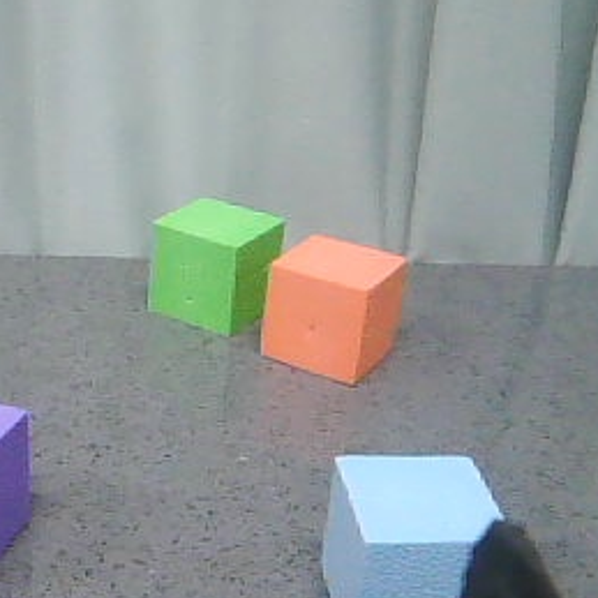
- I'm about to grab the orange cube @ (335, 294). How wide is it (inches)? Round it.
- 3 inches.
